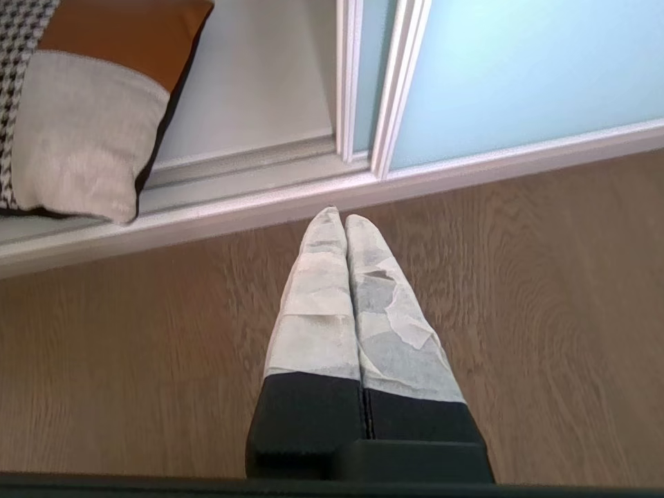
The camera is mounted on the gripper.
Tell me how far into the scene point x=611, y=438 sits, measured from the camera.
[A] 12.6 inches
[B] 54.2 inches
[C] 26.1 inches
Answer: C
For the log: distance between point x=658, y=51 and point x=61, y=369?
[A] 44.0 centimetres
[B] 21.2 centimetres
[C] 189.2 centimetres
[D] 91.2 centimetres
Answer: D
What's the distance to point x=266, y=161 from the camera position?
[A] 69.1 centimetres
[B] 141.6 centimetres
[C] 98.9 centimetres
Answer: A
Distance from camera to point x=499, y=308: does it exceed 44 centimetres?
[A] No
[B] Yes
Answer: B
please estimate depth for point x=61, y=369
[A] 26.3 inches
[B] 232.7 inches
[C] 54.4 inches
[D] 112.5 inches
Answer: A
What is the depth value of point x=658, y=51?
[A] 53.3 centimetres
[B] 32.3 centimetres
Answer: A
